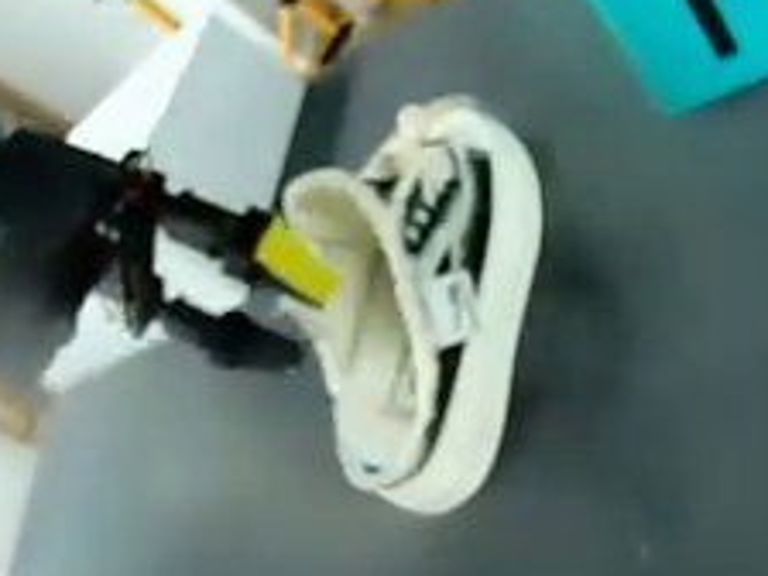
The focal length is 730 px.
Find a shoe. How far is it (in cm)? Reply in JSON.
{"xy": [430, 238], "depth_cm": 36.9}
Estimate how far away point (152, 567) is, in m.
0.546
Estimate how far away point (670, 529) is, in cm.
28.6
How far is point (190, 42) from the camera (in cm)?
63.7
